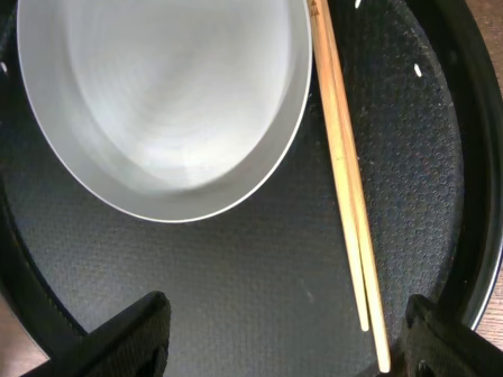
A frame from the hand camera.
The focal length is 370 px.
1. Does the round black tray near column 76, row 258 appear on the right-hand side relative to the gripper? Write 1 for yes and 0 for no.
0
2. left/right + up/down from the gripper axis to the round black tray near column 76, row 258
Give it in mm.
You'd move 158 millimeters left and 98 millimeters down.
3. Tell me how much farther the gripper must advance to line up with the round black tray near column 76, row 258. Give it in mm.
About 152 millimeters, forward only.
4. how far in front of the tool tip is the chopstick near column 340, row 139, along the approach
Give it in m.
0.102 meters.
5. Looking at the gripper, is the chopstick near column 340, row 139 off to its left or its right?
Going by the photo, right.
